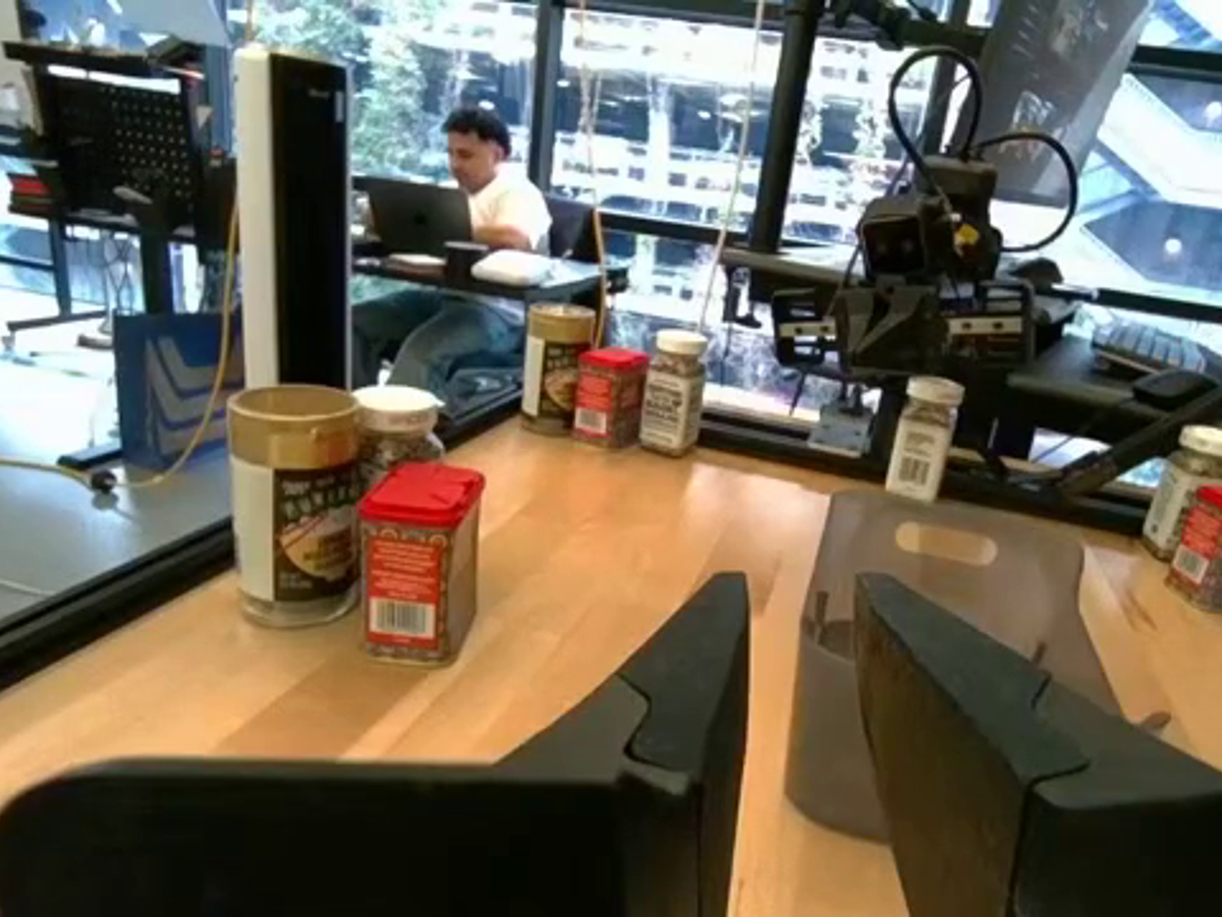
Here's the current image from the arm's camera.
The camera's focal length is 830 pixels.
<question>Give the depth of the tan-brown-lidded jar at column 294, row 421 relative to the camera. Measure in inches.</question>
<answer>14.9</answer>
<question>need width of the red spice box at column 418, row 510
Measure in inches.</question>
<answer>2.1</answer>
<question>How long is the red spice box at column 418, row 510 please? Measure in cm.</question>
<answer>9.7</answer>
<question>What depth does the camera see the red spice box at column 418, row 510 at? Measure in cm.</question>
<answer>38.0</answer>
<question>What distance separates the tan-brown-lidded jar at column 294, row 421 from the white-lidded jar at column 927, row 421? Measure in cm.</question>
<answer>48.8</answer>
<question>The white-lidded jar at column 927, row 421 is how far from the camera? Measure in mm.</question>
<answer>687</answer>
